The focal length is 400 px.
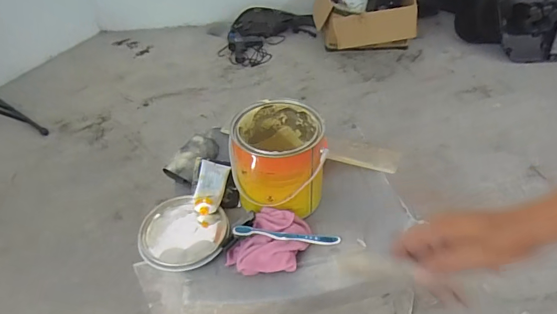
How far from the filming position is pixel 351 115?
5.377ft

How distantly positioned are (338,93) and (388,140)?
1.185 feet

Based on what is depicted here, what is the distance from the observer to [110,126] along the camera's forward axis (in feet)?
5.32

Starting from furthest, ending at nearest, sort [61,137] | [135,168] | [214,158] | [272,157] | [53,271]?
[61,137] > [135,168] > [53,271] > [214,158] > [272,157]

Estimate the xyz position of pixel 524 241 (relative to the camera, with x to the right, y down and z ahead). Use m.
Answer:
(0.227, 0.078, 0.366)

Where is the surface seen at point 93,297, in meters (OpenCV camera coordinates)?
(-0.510, 0.387, 1.090)

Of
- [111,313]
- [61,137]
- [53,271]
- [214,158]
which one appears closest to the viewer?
[214,158]

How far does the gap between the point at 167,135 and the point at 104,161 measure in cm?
25.5

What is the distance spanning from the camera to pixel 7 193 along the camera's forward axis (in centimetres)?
141.1

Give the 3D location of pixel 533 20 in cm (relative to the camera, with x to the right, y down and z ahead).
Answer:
(108.0, -57.8, 167.8)

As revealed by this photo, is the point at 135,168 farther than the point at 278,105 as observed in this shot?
Yes

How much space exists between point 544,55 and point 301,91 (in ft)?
3.73

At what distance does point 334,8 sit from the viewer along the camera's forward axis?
179.2 cm

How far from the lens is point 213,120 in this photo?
164.7cm

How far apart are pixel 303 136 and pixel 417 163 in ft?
2.49

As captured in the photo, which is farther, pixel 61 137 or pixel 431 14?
pixel 431 14

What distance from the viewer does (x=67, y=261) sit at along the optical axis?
1.18 metres

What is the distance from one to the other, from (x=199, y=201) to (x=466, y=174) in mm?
1036

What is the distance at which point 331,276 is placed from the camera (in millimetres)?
641

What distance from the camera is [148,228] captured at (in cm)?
68.9

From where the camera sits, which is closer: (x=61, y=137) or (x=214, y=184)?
(x=214, y=184)

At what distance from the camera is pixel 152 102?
170.6 cm

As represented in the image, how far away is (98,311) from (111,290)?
2.48 inches
